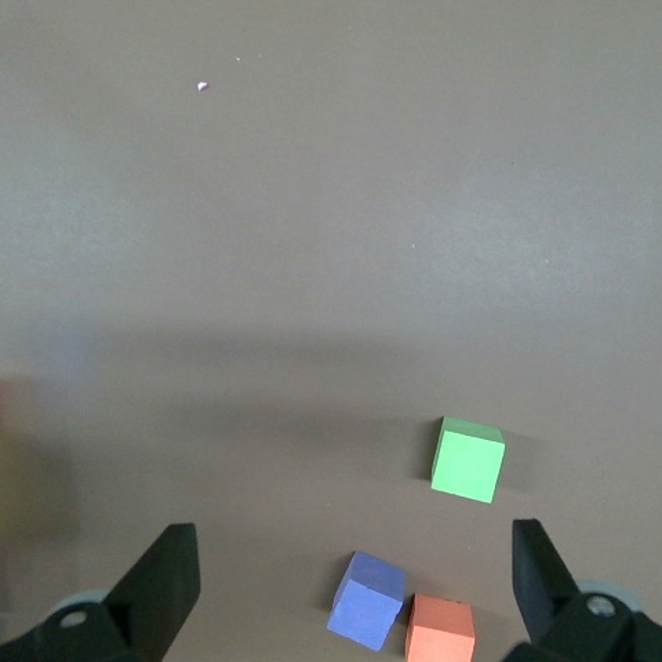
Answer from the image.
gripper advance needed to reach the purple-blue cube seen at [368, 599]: 0.334 m.
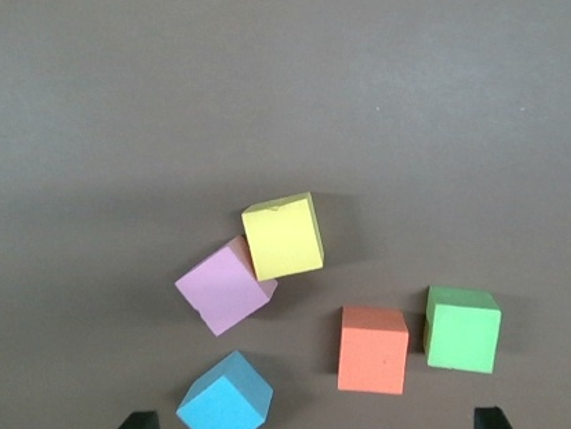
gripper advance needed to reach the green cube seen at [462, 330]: 0.310 m.
